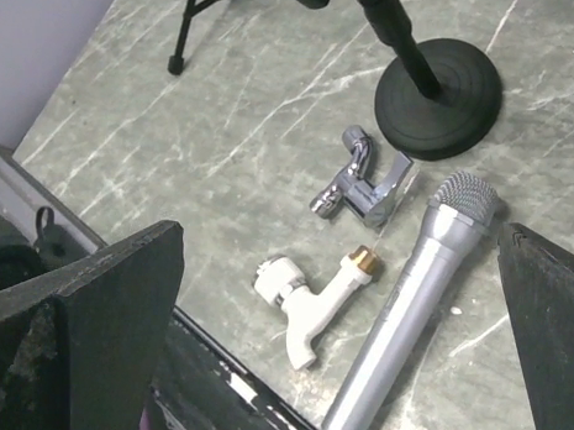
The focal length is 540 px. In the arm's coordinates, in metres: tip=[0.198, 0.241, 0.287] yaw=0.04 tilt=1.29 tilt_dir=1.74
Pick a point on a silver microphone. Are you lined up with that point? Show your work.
Silver microphone: pixel (465, 203)
Going straight down, the gripper lands at: (509, 327)
Gap right in the image ≈ -0.014 m
Gap up in the image ≈ 0.082 m
Image right, in the arm's axes = (cos(yaw), sin(yaw)) = (cos(0.04), sin(0.04)) = (0.999, 0.040)
Image up, in the arm's axes = (-sin(yaw), cos(yaw)) = (-0.040, 0.999)
Move = gap right · image right + gap up · image up = -0.014 · (0.999, 0.040) + 0.082 · (-0.040, 0.999) = (-0.017, 0.081) m
Target = tip + move = (0.198, 0.241) + (-0.017, 0.081) = (0.181, 0.322) m
Length of the move = √((-0.017)² + 0.081²) = 0.083 m
Lined up (within 0.02 m)? 0.083 ≥ 0.02, so no
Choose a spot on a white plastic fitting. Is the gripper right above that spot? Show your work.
White plastic fitting: pixel (280, 284)
Going straight down, the gripper lands at: (509, 327)
Gap right in the image ≈ -0.169 m
Gap up in the image ≈ 0.037 m
Image right, in the arm's axes = (cos(yaw), sin(yaw)) = (cos(0.04), sin(0.04)) = (0.999, 0.040)
Image up, in the arm's axes = (-sin(yaw), cos(yaw)) = (-0.040, 0.999)
Move = gap right · image right + gap up · image up = -0.169 · (0.999, 0.040) + 0.037 · (-0.040, 0.999) = (-0.170, 0.030) m
Target = tip + move = (0.198, 0.241) + (-0.170, 0.030) = (0.028, 0.271) m
Length of the move = √((-0.170)² + 0.030²) = 0.173 m
Lined up (within 0.02 m)? 0.173 ≥ 0.02, so no
